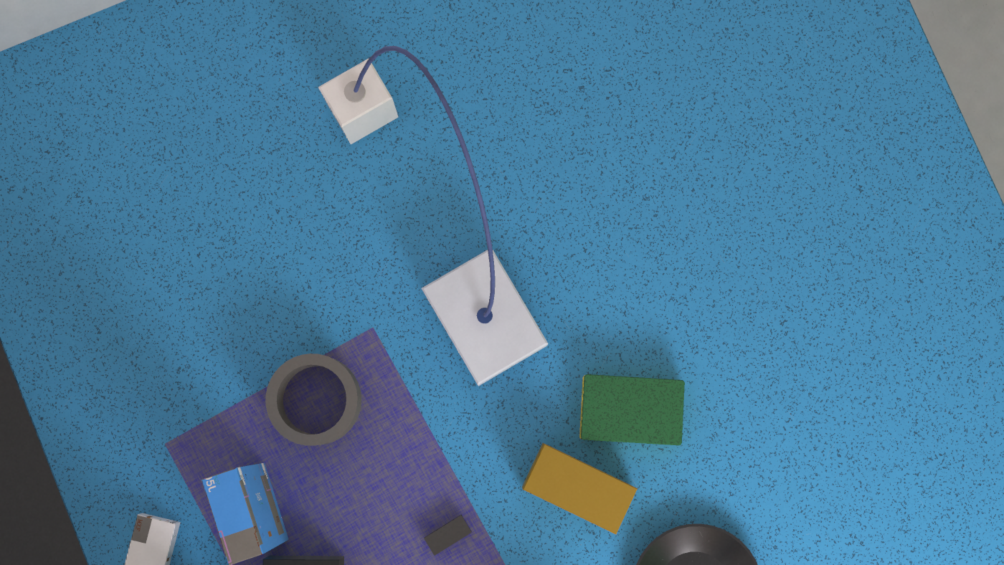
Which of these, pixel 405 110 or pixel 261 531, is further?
pixel 405 110

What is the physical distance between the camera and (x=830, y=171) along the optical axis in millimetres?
1627

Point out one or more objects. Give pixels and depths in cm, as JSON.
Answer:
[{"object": "sponge", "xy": [632, 409], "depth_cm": 156.7}, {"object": "block", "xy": [447, 535], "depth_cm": 156.7}]

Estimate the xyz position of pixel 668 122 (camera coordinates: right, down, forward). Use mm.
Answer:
(190, -184, 1632)

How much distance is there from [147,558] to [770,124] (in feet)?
2.790

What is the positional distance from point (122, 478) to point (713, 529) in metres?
0.659

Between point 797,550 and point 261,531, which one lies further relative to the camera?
point 797,550

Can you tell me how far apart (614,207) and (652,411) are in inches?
9.35

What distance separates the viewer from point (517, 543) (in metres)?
1.584

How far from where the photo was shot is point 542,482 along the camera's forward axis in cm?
153.5

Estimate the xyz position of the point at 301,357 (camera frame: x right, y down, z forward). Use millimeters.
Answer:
(-219, 82, 1555)

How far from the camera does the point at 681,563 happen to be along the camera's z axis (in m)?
1.579

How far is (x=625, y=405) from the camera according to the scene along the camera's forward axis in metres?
1.567

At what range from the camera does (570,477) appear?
5.040ft

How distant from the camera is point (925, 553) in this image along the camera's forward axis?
1585 mm

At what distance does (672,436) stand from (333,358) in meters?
0.387

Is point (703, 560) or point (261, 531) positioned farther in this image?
point (703, 560)

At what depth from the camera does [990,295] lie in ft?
5.294
